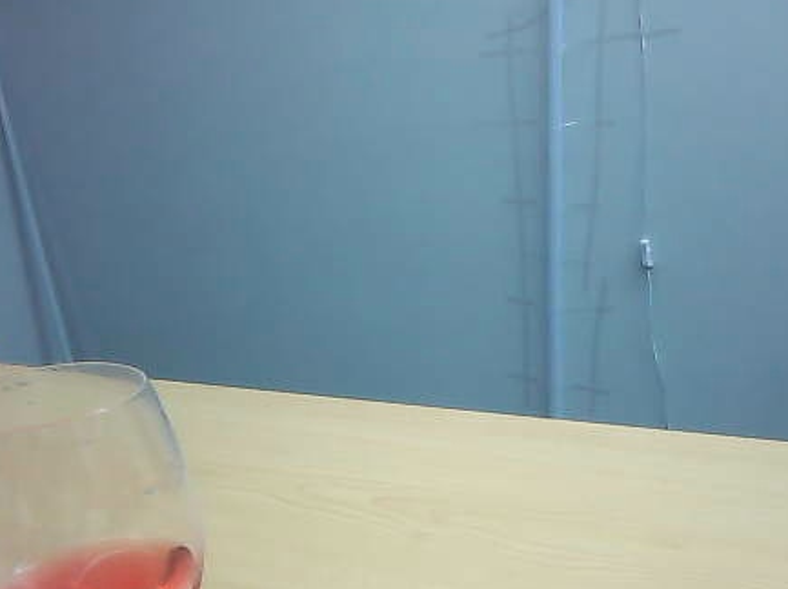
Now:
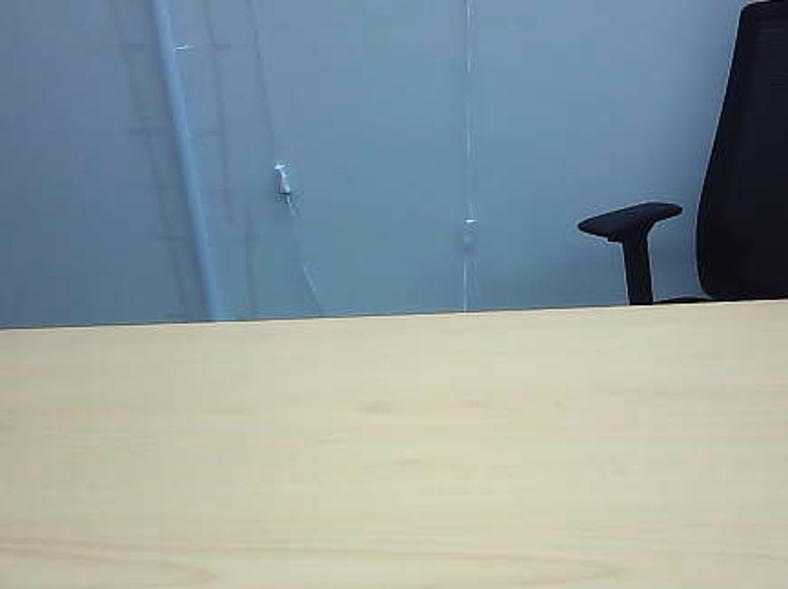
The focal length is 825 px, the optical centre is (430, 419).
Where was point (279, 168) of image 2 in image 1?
[644, 242]
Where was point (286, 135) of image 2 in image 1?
[657, 210]
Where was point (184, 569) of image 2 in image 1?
out of view
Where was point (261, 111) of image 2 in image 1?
[635, 186]
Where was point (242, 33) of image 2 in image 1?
[630, 110]
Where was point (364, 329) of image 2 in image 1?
out of view
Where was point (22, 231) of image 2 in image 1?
[395, 287]
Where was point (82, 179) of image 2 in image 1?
[455, 243]
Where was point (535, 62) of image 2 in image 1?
out of view
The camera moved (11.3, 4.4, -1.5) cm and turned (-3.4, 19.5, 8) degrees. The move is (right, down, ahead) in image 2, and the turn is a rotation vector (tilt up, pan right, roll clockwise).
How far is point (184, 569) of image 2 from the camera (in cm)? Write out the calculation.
Same point in image 1: out of view, so can't triangulate
Depth by eye ~ 41.7 cm
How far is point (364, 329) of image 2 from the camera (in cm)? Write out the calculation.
Same point in image 1: out of view, so can't triangulate
Depth by eye ~ 73.2 cm
